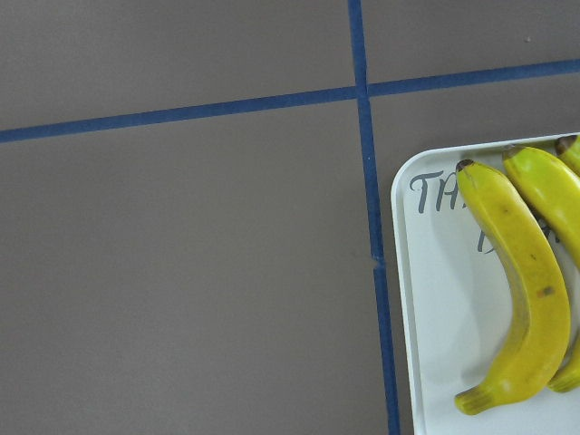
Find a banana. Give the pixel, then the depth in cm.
(x=521, y=280), 30.4 cm
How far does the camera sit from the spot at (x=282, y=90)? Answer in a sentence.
It's roughly 33.3 cm from the lens.
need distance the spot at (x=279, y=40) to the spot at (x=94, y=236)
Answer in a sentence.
The distance is about 22.0 cm.
